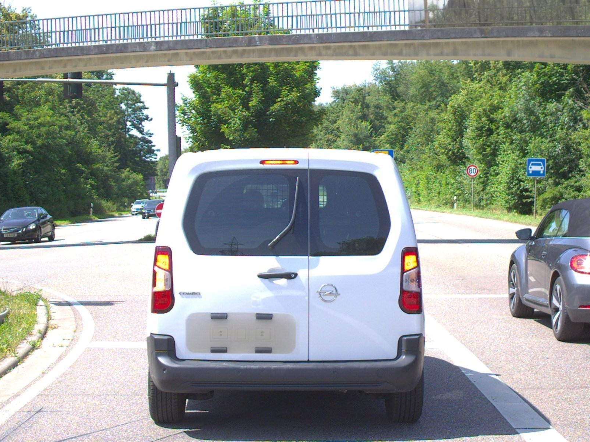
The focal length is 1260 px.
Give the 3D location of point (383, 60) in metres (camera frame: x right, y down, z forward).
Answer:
(2.77, -4.99, 39.38)

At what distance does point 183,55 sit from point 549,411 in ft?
107

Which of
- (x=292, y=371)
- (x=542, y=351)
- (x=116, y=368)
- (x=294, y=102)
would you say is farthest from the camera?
(x=294, y=102)

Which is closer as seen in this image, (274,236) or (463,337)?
(274,236)

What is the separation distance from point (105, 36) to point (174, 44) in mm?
4812

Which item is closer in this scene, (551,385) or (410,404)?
(410,404)

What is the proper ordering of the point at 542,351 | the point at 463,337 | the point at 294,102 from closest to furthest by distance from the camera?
the point at 542,351
the point at 463,337
the point at 294,102

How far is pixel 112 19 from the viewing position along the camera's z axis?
40.1 metres

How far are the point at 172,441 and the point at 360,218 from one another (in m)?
1.79

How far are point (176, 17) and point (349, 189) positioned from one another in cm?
3277

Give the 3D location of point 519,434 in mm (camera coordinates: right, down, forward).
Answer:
(1434, 1355, 8068)

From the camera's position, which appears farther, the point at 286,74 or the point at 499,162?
the point at 499,162

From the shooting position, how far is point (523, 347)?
12.7 meters

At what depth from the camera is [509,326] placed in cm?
1450

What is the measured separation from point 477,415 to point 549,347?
4.18 meters

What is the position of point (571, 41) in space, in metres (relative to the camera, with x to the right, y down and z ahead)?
(8.05, -5.19, 36.62)

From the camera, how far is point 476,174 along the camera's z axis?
75401 millimetres

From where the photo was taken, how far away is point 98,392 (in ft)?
31.7

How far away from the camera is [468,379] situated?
10415 mm

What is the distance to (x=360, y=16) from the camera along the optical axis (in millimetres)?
37690

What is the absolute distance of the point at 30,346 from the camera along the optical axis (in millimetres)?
12136

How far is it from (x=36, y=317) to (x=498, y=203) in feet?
207

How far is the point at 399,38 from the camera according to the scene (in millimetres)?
37235
